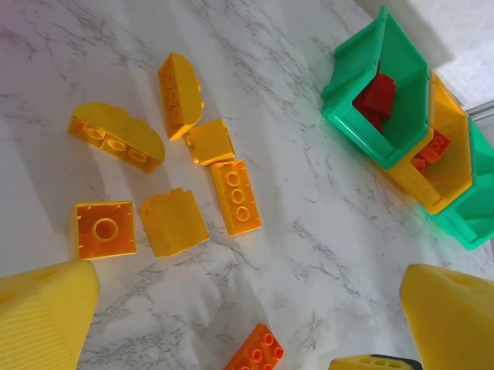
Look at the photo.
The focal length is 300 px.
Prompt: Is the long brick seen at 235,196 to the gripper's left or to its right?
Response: Left, I think.

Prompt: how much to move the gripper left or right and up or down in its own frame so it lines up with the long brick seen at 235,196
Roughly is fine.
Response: To center the long brick seen at 235,196 on the tool axis, the gripper moves 1 inch to the left and 3 inches down.

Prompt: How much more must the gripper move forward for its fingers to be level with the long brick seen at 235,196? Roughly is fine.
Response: I'd say 6 inches.

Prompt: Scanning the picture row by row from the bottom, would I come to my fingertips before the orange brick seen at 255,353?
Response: No.

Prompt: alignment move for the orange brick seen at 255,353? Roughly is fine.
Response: Jog 0 inches to the right and 6 inches down.

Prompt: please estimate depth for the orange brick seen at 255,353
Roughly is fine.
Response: 9 inches.

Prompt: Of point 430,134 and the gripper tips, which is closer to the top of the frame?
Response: Point 430,134 is closer to the top edge than the gripper tips.

